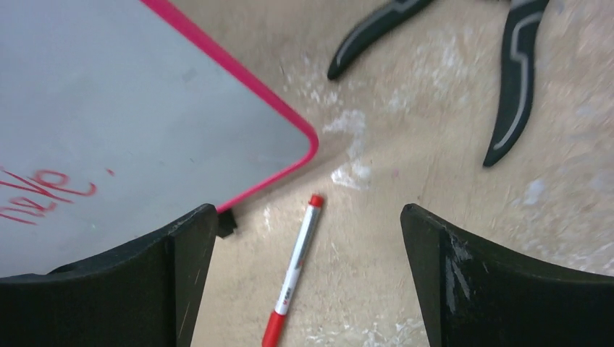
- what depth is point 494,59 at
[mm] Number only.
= 192
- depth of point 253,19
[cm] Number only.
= 26.4
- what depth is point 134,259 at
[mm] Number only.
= 87
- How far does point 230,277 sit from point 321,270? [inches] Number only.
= 3.5
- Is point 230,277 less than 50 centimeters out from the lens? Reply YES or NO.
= YES
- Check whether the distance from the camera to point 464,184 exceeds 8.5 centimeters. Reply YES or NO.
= YES
